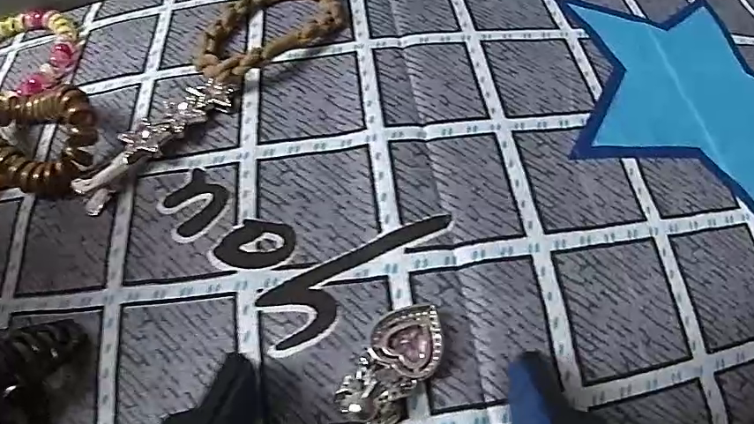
If the photo were flipped upside down, which of the silver star clip or the silver heart brooch would end up nearer the top edge?
the silver heart brooch
If the silver heart brooch were nudged slightly leftward in the image, would it get farther sideways from the silver star clip?
no
Is the silver star clip more or less of a hazard to an arm working on the right side of the view than to one on the left?
less
In OpenGL-style texture coordinates with v = 0 at the bottom of the image, which has the greater v, the silver star clip or the silver heart brooch?
the silver star clip
Tapping the grey checked cloth at pixel (615, 247) on its right edge sends it which way, away from the centre or toward the centre of the image?
toward the centre
